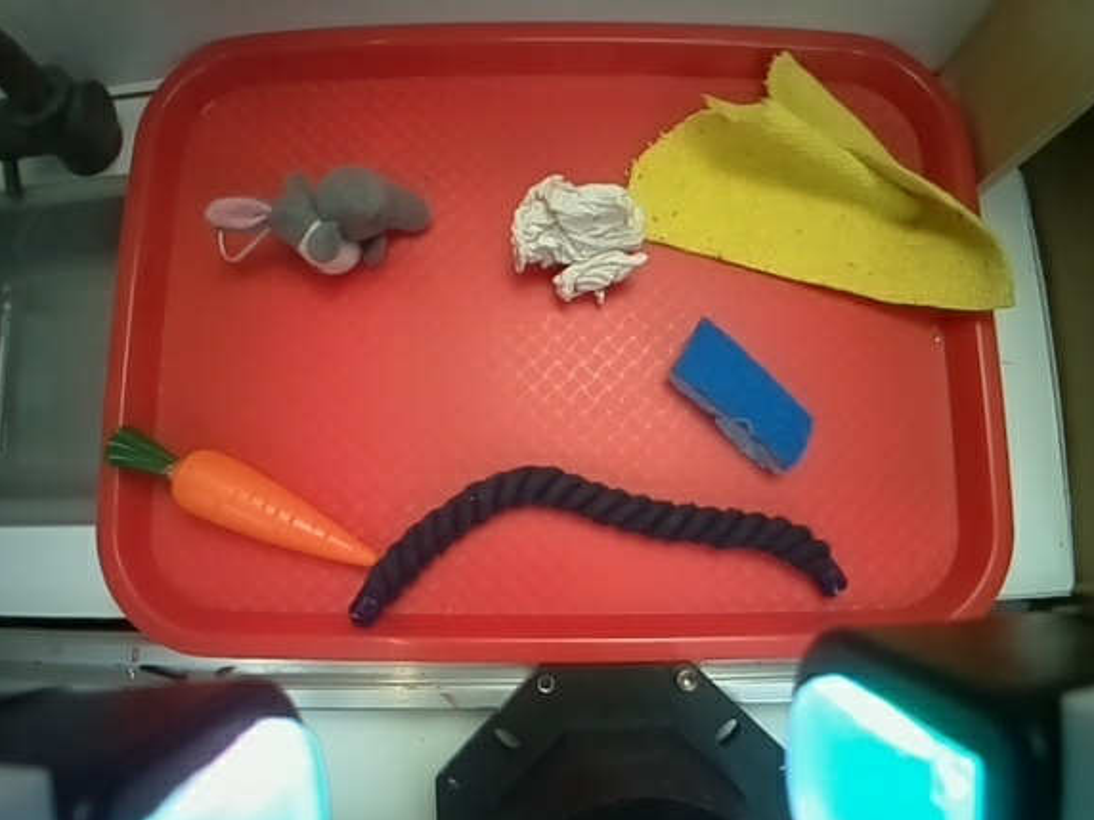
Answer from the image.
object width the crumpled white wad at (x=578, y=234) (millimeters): 54
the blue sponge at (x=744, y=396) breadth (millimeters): 32
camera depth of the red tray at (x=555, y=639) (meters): 0.260
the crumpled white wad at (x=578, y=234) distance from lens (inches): 10.0
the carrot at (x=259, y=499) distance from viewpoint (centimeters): 26.2
